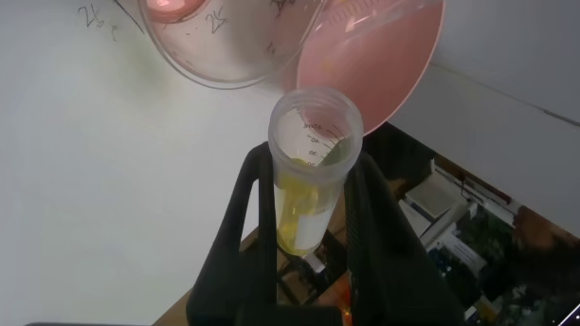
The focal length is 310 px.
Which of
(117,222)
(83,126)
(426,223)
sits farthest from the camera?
(426,223)

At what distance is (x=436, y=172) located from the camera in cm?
232.3

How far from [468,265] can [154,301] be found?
240.5 cm

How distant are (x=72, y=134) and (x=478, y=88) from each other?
45.0 centimetres

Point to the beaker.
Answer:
(218, 43)

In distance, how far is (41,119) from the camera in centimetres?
19.3

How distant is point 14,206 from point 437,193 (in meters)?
2.389

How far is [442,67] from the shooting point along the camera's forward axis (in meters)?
0.430

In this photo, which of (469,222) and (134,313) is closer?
(134,313)

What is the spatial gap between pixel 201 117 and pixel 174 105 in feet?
0.087

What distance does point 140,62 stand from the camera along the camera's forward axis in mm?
210

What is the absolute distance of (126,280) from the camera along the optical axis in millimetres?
322

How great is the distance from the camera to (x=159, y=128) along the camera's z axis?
0.246m

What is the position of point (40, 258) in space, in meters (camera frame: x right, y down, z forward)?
(-0.208, 0.079, 0.247)

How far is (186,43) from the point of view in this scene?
0.220m

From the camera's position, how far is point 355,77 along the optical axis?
1.007 feet

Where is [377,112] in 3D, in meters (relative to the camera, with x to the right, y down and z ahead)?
(0.083, -0.048, 0.294)

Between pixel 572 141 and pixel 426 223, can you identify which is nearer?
pixel 572 141
